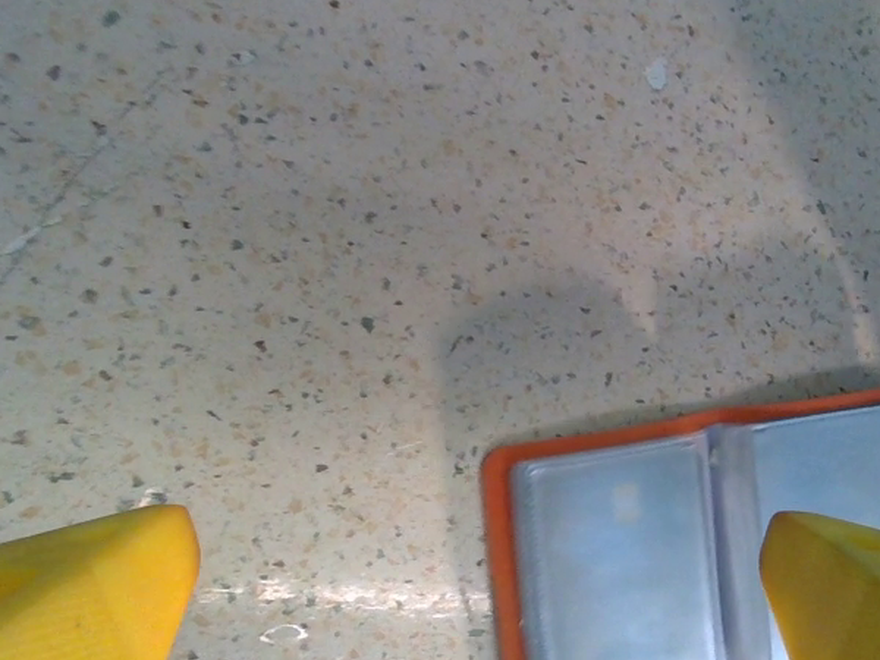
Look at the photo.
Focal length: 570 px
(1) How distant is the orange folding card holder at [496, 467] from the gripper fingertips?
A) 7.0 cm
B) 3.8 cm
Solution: A)
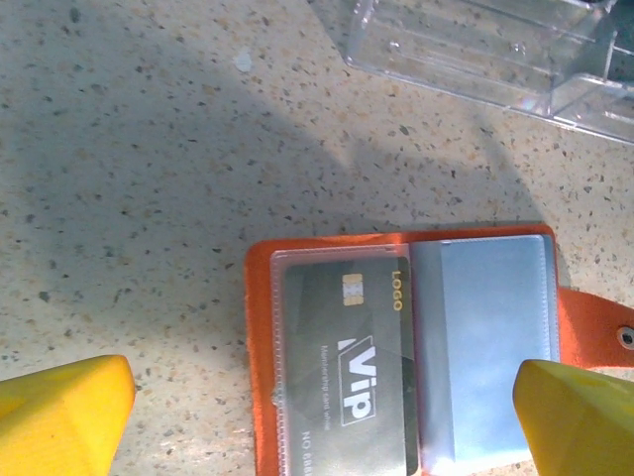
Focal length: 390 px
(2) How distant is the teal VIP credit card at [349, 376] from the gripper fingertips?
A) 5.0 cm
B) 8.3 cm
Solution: A)
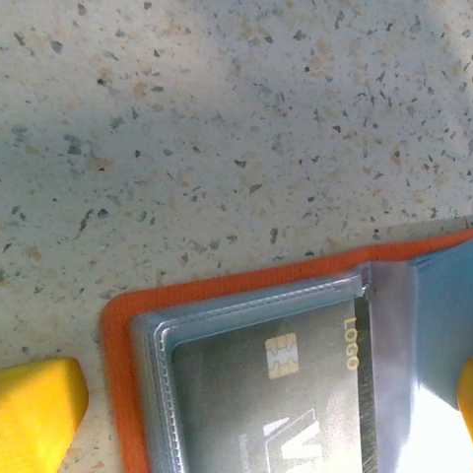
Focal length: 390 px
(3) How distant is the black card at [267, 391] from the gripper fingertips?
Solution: 0.7 cm
